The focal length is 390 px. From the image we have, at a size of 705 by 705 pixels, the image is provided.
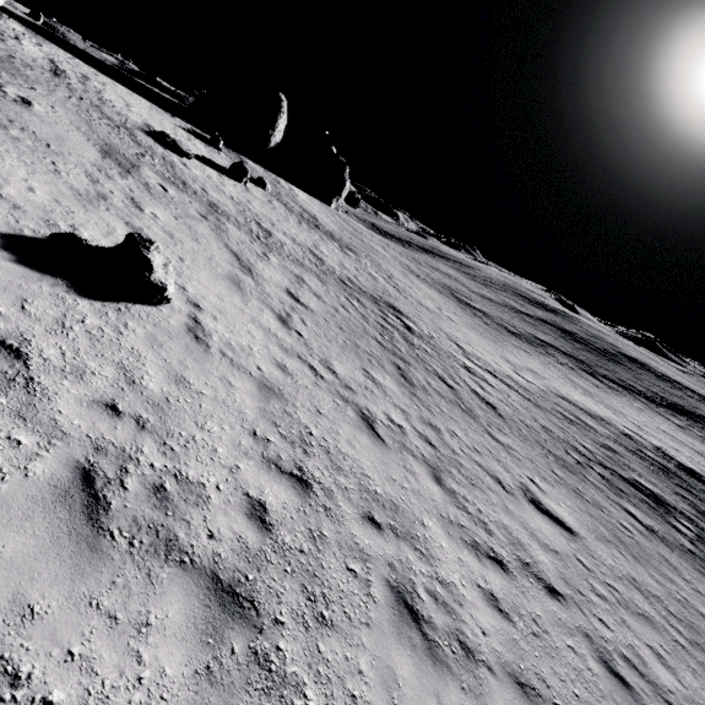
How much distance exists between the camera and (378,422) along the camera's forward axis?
9269 mm

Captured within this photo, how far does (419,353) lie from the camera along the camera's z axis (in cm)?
1684

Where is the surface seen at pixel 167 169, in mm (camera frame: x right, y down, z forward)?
(-8271, -8160, 17361)

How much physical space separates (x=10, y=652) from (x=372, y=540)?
4.21 m

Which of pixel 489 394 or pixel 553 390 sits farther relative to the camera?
pixel 553 390

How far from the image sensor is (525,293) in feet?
245

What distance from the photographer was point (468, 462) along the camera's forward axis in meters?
10.2

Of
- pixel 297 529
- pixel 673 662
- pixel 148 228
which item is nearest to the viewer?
pixel 297 529

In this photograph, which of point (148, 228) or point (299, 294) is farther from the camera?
point (299, 294)

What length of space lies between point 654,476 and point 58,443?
2328 centimetres

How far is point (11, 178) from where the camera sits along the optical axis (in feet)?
27.2

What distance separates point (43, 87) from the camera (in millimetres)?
15330

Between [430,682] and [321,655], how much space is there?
57.5 inches

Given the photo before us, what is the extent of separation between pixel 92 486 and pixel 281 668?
103 inches

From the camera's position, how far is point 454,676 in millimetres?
4765

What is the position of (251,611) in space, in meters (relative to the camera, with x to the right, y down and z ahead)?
(-1.04, 2.65, 4.01)

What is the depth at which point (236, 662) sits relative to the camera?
3551 millimetres

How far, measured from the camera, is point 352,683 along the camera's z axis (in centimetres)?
400

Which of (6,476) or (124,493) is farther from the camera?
(124,493)

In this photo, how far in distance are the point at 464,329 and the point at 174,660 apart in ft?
91.1

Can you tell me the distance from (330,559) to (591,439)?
730 inches

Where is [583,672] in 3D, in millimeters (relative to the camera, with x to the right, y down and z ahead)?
(3517, 4887, 6056)

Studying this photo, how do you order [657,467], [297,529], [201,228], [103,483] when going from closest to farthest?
[103,483] → [297,529] → [201,228] → [657,467]
